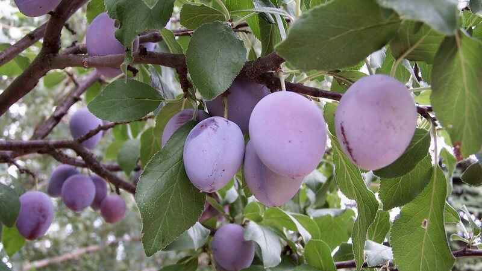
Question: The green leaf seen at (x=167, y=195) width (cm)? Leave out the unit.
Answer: 3.6

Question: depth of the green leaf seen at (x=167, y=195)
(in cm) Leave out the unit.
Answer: 35.7

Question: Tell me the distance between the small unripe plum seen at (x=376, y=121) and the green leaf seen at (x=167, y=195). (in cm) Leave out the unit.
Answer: 11.9

